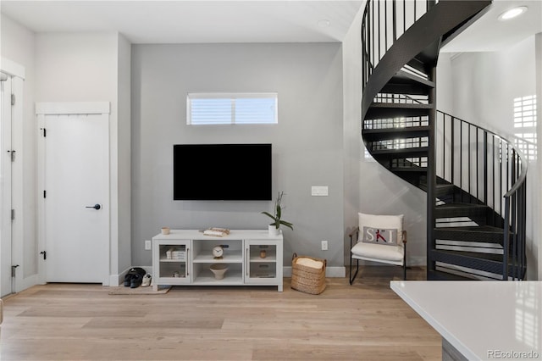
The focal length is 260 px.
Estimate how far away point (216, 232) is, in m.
3.166
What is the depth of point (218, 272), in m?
3.123
